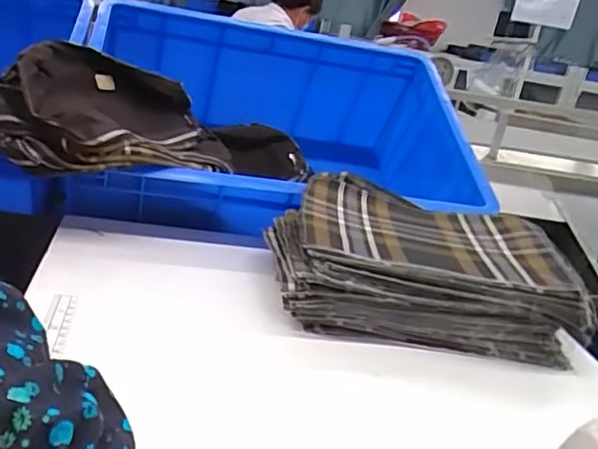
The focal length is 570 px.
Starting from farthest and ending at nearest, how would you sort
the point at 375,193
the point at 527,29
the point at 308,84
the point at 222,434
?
1. the point at 527,29
2. the point at 308,84
3. the point at 375,193
4. the point at 222,434

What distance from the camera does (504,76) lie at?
2728 mm

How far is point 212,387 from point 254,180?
232 mm

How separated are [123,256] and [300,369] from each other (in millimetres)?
213

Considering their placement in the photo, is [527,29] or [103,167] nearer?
[103,167]

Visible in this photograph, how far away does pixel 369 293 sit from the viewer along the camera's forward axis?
516mm

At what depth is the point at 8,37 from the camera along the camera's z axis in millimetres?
784

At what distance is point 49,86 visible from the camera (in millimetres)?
567

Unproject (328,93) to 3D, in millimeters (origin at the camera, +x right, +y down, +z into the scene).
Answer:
(48, -218, 945)

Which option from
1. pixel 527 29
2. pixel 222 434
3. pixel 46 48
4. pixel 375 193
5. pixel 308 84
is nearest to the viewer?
pixel 222 434

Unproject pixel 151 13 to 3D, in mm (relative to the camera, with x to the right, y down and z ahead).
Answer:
(-211, -303, 787)

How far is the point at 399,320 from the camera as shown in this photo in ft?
1.749

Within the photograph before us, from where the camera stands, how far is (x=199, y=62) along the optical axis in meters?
0.872

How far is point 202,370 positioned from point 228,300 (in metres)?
0.071

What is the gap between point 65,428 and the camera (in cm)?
22.1

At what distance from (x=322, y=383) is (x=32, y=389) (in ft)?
0.980

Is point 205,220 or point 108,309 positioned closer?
point 108,309

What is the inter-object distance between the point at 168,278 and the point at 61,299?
0.110 meters

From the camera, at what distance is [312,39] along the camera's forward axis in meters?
0.884

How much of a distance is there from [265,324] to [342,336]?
70mm

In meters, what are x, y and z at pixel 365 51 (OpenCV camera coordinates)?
(0.105, -0.277, 0.910)

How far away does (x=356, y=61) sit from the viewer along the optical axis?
910 mm
